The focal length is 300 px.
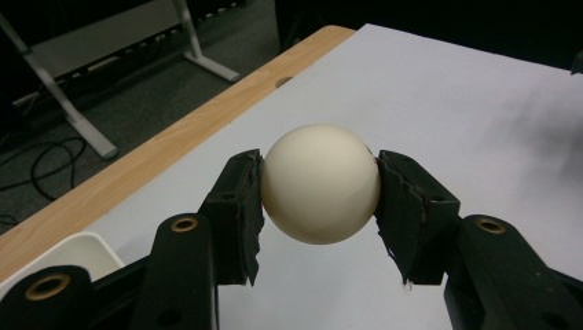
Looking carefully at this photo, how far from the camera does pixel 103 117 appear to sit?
4.994 feet

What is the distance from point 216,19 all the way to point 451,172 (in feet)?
7.526

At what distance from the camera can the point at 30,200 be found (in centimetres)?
120.4

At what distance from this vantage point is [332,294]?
0.268 metres

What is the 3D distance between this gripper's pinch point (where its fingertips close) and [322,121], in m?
0.327

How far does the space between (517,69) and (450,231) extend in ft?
1.850

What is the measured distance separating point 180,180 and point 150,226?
6.7cm

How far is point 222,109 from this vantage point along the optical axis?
50.1 centimetres

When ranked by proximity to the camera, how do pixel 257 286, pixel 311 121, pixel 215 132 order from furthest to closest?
1. pixel 215 132
2. pixel 311 121
3. pixel 257 286

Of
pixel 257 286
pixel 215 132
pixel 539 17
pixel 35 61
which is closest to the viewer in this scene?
pixel 257 286

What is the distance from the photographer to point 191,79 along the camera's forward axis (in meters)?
1.705

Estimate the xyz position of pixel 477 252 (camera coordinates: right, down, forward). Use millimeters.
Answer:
(39, 18, 61)

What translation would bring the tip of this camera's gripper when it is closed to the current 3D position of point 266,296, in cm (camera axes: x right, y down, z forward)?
(-3.3, 11.3, 15.8)

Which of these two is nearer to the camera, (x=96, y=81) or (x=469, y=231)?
(x=469, y=231)

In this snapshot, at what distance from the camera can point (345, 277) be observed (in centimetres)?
27.8

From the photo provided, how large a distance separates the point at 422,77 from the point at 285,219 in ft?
1.583

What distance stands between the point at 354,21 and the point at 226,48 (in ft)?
3.140

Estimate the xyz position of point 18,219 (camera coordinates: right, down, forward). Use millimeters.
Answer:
(-1052, 212, 1144)

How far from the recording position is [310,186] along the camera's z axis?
0.090 meters

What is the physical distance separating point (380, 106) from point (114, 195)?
394 millimetres

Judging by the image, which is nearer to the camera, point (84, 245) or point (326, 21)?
point (84, 245)

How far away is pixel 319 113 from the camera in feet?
1.455

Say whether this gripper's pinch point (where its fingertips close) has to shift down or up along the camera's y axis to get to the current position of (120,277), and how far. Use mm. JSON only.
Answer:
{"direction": "down", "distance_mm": 18}

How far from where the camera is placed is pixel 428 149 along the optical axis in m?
0.382

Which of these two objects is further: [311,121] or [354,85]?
[354,85]

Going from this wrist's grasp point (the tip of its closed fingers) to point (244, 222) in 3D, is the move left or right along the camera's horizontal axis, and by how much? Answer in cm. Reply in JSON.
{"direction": "left", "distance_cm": 2.3}

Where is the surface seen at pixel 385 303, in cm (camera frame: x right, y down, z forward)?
(8.4, 12.2, 26.1)
